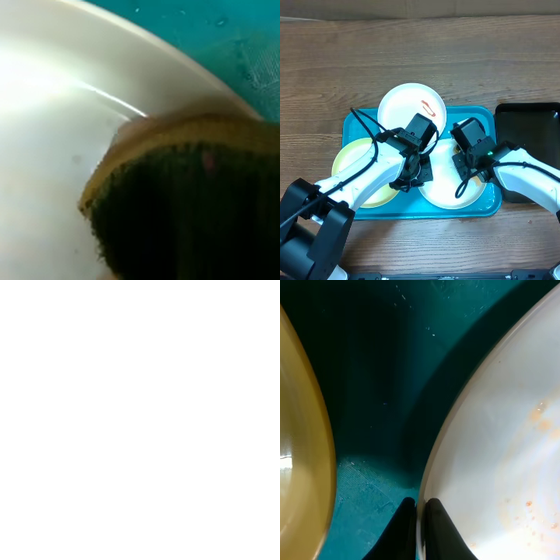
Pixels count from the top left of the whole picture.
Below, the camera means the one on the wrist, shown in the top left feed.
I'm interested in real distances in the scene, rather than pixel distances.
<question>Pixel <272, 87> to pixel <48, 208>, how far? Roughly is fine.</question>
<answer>2 inches</answer>
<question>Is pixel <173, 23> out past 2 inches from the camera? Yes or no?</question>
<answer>yes</answer>
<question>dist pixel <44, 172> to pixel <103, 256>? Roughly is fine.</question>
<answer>1 inch</answer>
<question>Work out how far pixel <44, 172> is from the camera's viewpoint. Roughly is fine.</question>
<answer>4 inches</answer>
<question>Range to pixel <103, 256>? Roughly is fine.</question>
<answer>4 inches</answer>
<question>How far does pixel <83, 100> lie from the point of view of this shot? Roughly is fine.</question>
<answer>4 inches</answer>
